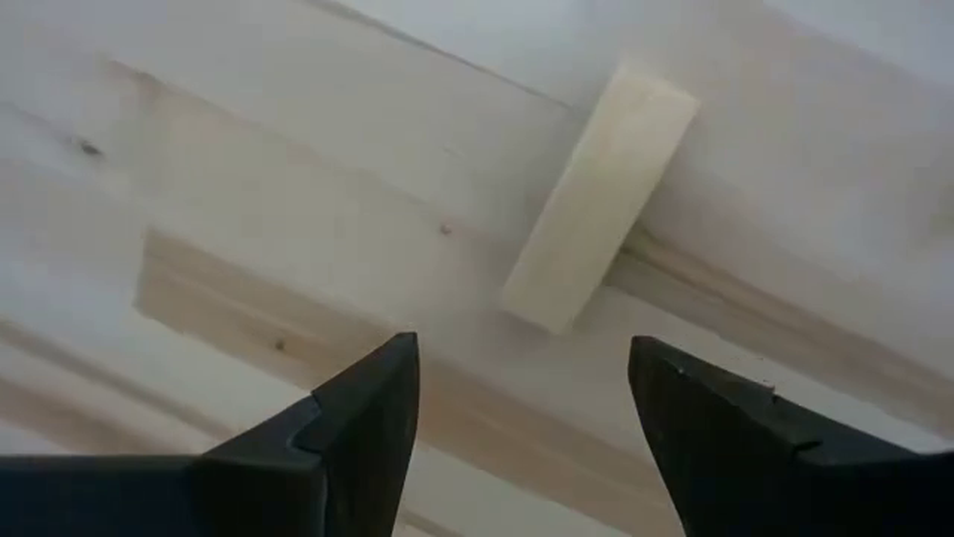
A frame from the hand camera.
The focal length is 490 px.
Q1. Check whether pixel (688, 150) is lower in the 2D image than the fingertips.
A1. no

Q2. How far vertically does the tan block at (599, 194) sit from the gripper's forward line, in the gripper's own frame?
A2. up: 0.025m

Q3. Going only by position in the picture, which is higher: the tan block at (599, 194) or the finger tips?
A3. the tan block at (599, 194)

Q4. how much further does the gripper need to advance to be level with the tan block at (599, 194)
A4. 0.053m

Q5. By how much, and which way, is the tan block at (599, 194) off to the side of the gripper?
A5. right: 0.025m

